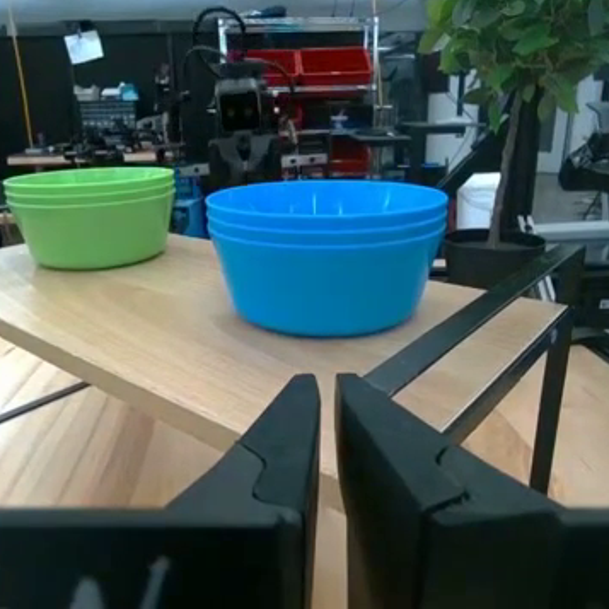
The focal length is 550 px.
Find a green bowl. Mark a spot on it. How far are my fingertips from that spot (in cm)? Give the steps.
Where the fingertips would meet: at (330, 404), depth ≈ 11.0 cm
Green bowl: at (98, 236), depth ≈ 36.4 cm
Forward = object depth - fingertip depth = 36.4 - 11.0 = 25.4 cm
Right of the fingertips ≈ -13.0 cm
Down from the fingertips ≈ -6.6 cm
Straight-line distance = √(forward² + right² + down²) = √(25.4² + (-13.0)² + (-6.6)²) = 29.3 cm
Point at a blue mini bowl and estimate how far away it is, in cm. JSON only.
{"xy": [261, 234], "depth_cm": 23.0}
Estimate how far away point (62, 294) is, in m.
0.327
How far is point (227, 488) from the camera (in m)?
0.063
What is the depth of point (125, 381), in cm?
21.9
